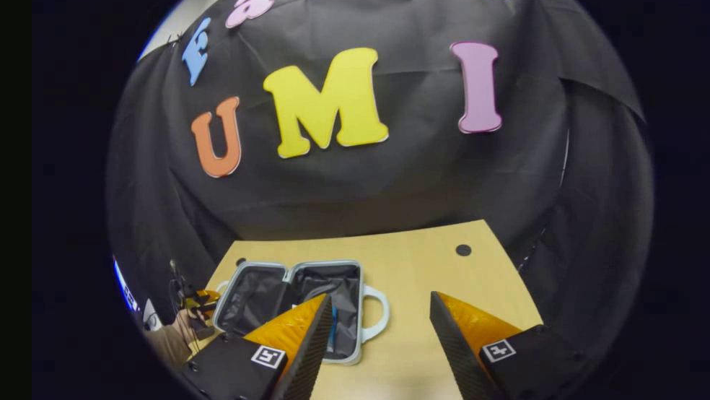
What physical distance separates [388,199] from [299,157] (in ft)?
1.082

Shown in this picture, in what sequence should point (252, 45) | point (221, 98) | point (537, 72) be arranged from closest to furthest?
point (537, 72), point (252, 45), point (221, 98)

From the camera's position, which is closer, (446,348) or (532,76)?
(446,348)

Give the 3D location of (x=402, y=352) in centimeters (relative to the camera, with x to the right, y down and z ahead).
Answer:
(9.5, 40.4, 40.6)

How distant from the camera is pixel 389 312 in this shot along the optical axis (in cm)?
52.4

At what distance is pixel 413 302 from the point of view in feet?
1.750

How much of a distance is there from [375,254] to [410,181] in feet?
0.971

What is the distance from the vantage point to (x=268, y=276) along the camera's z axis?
65.3cm

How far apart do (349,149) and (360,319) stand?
0.526 m

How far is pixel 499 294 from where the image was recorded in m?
0.472

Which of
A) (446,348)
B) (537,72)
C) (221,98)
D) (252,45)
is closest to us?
(446,348)

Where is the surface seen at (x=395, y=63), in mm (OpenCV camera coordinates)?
(95, -419, 502)

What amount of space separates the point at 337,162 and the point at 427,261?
1.459 ft

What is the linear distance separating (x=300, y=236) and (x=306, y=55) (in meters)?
0.743

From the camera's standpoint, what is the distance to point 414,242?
744mm

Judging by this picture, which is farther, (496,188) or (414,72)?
(496,188)

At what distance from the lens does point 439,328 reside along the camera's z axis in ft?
0.383

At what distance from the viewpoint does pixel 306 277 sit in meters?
0.656

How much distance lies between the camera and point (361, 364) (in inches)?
15.55

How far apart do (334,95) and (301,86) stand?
0.110 m

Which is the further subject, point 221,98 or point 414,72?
point 221,98

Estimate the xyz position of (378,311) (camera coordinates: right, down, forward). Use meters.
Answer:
(0.053, 0.333, 0.529)

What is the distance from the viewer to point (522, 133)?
0.547m
